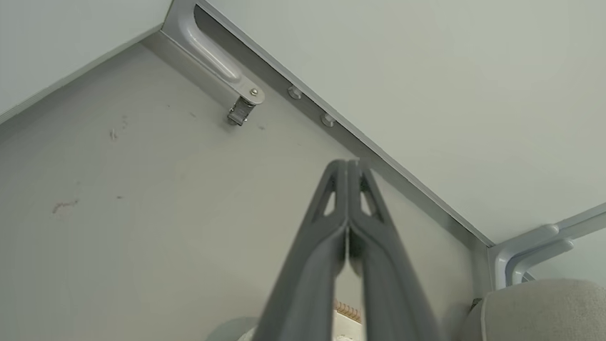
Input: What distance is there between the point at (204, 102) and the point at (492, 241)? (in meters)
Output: 0.741 meters.
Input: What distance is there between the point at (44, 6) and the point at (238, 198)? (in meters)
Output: 0.351 meters.
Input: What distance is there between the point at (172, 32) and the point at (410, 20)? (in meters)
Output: 0.379 meters.
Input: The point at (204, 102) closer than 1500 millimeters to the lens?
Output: Yep.
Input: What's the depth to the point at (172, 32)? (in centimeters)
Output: 54.8 centimeters.
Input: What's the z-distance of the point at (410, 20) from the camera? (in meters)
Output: 0.554 meters.
